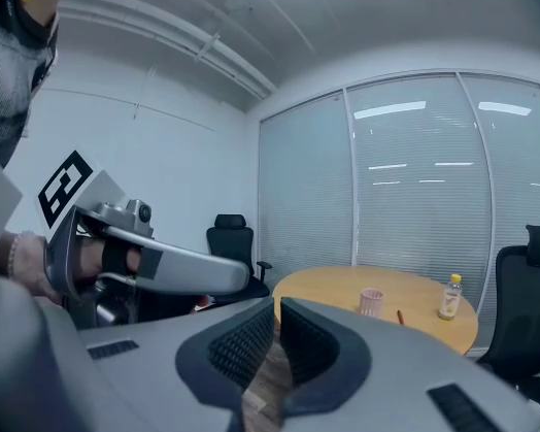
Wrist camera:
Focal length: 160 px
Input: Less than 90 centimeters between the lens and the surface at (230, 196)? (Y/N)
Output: N
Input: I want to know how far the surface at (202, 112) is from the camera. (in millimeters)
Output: around 1536 millimeters
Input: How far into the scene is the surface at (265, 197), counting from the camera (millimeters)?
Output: around 1773 millimeters
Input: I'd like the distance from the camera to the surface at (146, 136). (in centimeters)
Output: around 115.4 centimeters
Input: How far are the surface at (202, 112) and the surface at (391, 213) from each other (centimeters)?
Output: around 213.4 centimeters
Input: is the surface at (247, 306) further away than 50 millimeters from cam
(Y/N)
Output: Y
